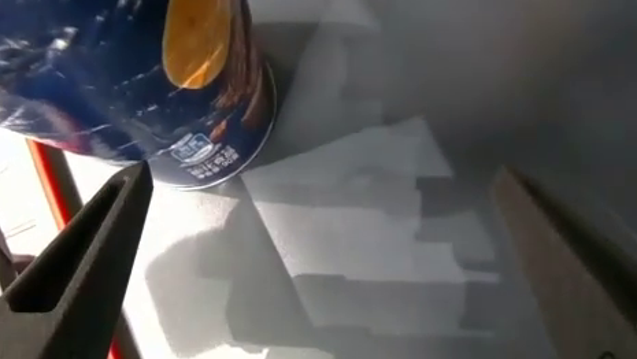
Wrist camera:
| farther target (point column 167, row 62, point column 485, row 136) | Point column 485, row 136. |
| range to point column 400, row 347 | 6.5 inches. |
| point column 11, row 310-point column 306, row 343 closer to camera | Point column 11, row 310. |
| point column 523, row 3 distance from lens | 7.5 inches. |
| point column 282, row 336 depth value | 6.5 inches. |
